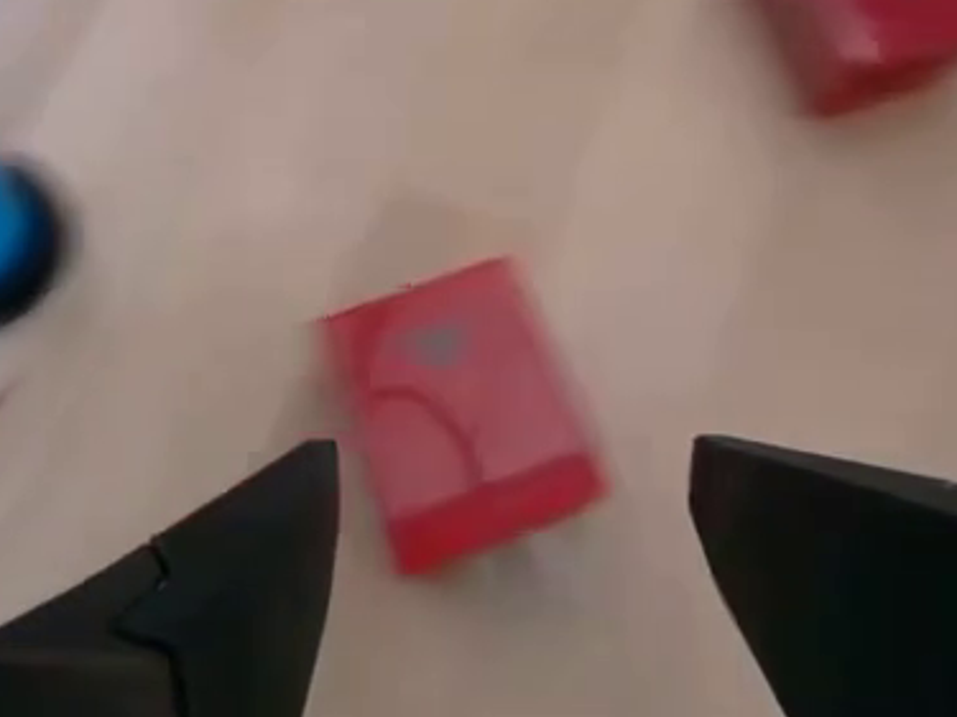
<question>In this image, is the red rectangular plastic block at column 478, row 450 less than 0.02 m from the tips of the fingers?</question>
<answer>nope</answer>
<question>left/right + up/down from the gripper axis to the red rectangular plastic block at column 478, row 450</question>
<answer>0.005 m to the left, 0.021 m down</answer>
